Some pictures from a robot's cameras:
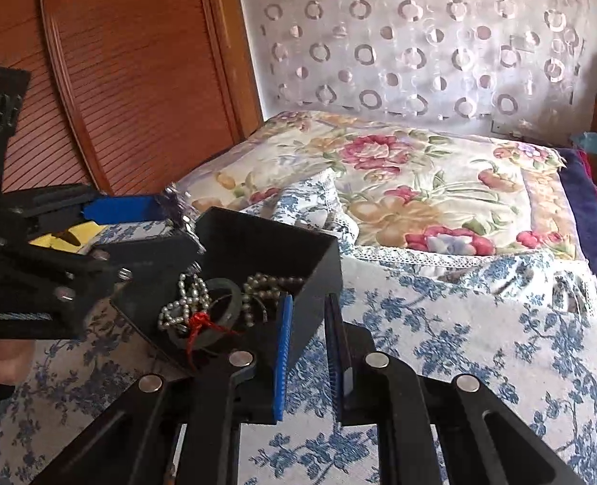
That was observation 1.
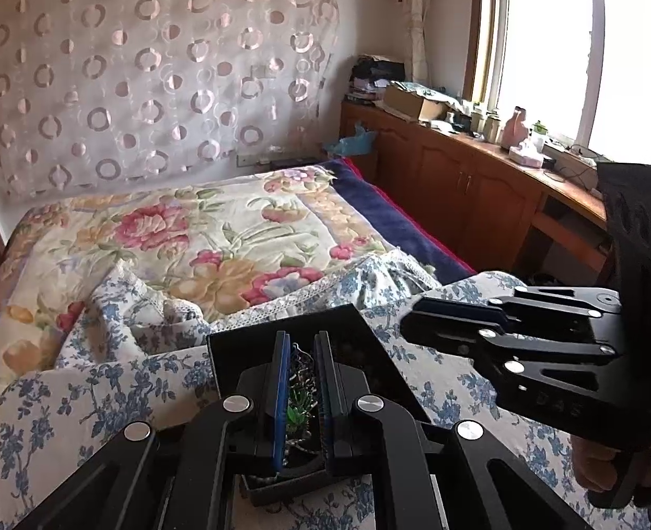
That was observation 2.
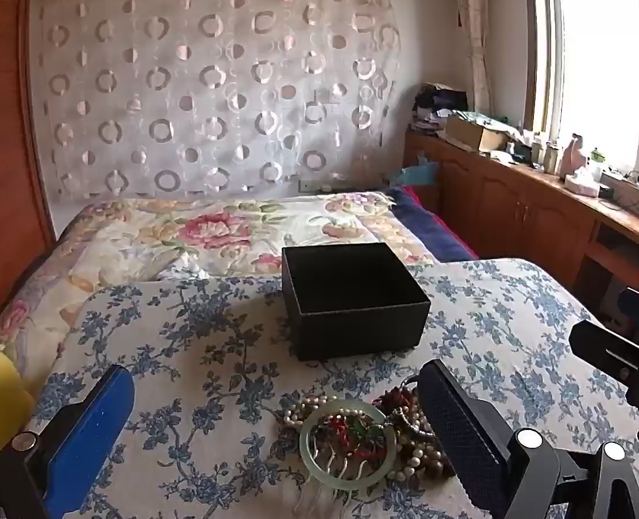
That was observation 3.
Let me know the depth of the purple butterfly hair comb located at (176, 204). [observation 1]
0.162m
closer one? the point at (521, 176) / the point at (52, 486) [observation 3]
the point at (52, 486)
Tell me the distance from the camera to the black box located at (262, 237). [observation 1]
0.233m
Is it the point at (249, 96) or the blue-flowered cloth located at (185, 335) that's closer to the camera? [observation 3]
the blue-flowered cloth located at (185, 335)
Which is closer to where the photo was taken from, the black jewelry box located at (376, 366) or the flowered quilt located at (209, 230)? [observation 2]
the black jewelry box
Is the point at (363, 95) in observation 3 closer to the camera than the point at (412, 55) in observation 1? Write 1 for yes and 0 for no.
0
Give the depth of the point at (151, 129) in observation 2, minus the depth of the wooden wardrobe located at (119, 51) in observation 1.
0.881m
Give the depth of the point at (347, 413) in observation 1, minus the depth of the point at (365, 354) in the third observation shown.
-0.269m
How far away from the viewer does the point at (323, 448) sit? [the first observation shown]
0.144m
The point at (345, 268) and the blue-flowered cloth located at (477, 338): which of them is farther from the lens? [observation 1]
the point at (345, 268)
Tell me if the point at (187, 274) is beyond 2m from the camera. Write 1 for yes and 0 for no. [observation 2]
0
